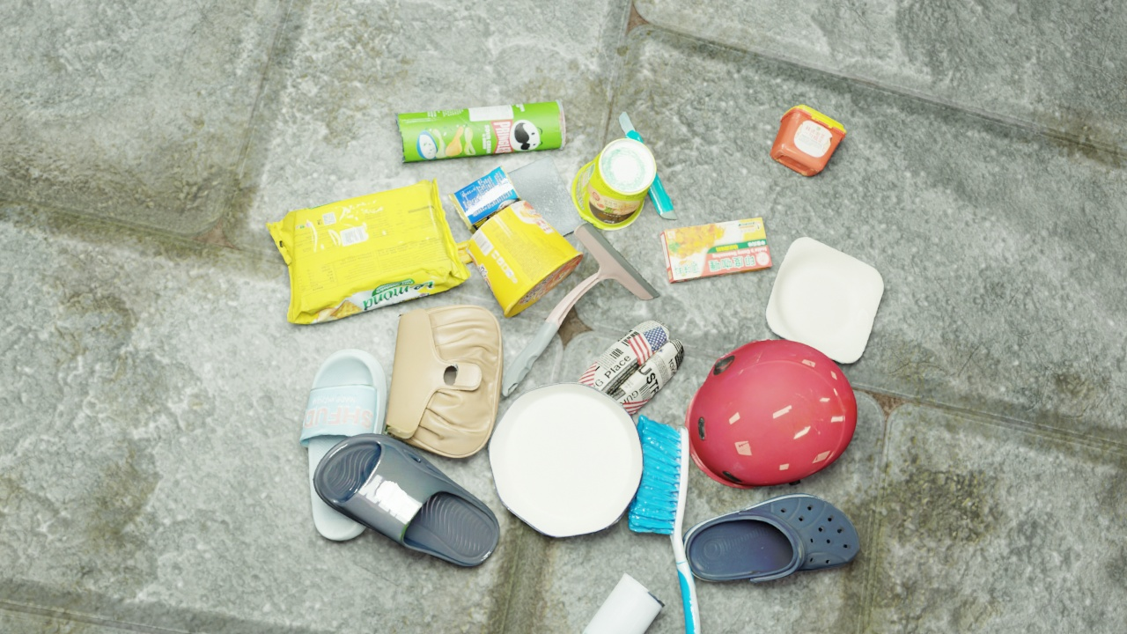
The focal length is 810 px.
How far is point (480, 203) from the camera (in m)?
1.084
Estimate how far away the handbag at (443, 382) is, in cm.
106.9
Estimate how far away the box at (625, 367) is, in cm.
114.3
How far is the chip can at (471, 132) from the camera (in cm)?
115.4
